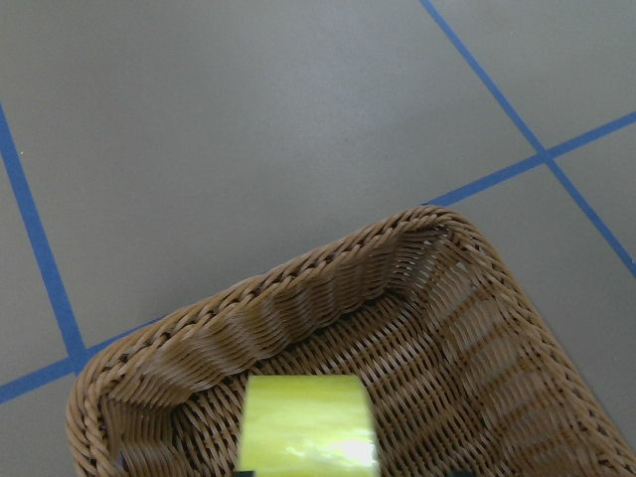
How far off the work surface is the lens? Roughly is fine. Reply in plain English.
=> The lens's height over the work surface is 31 cm.
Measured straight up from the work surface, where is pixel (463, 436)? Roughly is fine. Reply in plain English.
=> Relative to the work surface, the height of pixel (463, 436) is 2 cm.
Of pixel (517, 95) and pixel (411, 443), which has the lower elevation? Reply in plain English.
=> Of pixel (517, 95) and pixel (411, 443), pixel (517, 95) is lower.
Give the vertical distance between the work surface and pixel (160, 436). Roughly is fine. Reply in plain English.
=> Relative to the work surface, the height of pixel (160, 436) is 2 cm.
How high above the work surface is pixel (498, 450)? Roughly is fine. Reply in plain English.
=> Relative to the work surface, the height of pixel (498, 450) is 2 cm.
